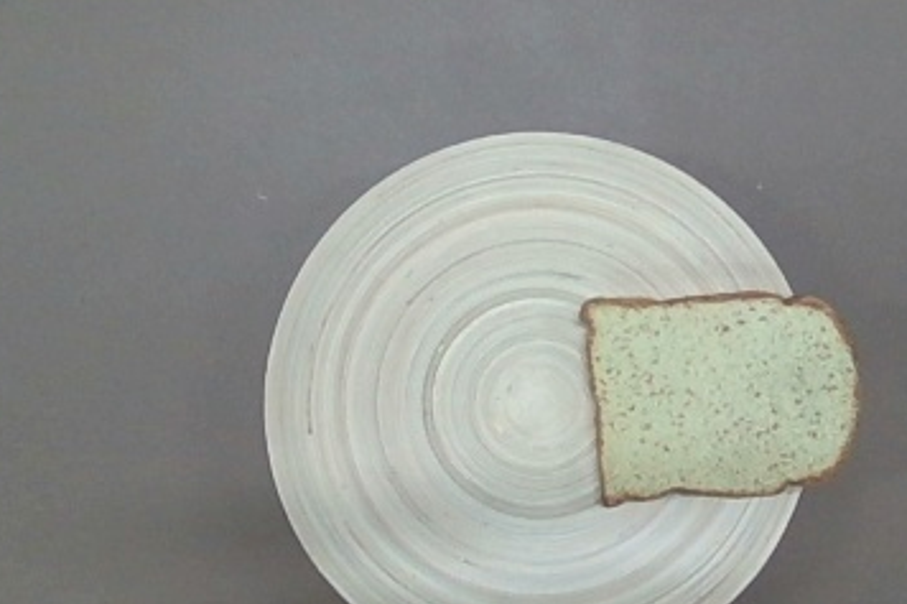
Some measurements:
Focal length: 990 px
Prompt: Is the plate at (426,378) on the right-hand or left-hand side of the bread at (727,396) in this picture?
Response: Left

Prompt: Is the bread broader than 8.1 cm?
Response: Yes

